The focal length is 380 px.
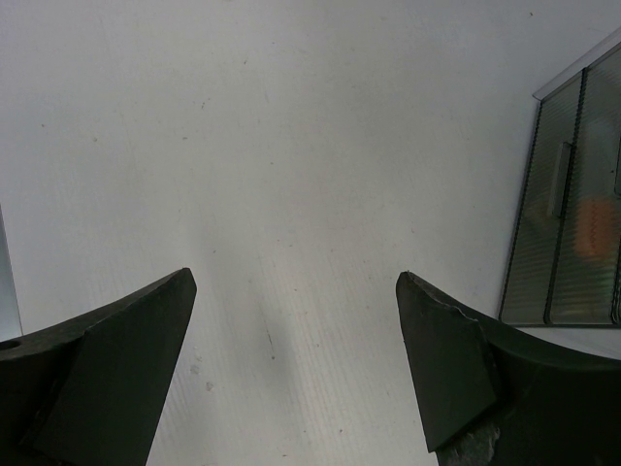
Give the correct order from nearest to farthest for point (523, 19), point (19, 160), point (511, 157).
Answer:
1. point (19, 160)
2. point (511, 157)
3. point (523, 19)

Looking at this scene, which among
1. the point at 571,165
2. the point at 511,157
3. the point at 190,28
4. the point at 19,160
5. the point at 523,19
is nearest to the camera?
the point at 19,160

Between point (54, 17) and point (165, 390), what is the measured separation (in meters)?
0.33

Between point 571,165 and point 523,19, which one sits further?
point 523,19

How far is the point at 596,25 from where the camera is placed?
434 millimetres

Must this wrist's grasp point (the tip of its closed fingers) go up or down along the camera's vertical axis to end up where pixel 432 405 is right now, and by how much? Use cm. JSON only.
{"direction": "down", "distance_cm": 3.1}

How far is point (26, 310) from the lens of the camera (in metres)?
0.25

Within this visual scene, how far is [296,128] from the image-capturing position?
0.33m

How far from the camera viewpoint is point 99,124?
29.2cm

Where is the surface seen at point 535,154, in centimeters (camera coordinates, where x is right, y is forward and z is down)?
(21.4, 35.9, -8.0)

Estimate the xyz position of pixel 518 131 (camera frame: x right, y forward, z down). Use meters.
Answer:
(0.207, 0.375, -0.107)

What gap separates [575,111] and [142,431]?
1.279 feet

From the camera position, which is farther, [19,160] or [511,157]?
[511,157]

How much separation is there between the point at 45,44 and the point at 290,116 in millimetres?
202

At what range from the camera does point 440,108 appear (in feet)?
1.19

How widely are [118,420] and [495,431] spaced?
0.09 metres

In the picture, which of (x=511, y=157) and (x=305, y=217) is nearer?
(x=305, y=217)

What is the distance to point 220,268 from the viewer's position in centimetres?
28.5

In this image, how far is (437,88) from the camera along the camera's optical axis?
36.7cm

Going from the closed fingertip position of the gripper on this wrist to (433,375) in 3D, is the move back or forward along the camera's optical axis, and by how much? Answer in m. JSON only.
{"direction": "back", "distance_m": 0.041}

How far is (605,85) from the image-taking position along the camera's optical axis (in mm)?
301

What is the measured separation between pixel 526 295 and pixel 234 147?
261 millimetres

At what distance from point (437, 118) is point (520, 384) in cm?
33.6

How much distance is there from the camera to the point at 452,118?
0.36 m

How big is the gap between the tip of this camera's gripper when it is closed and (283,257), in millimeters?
149

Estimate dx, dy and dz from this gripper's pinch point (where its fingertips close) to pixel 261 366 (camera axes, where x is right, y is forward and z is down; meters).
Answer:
(-0.029, 0.126, 0.076)

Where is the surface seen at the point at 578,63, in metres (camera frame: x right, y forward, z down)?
(0.242, 0.340, -0.158)
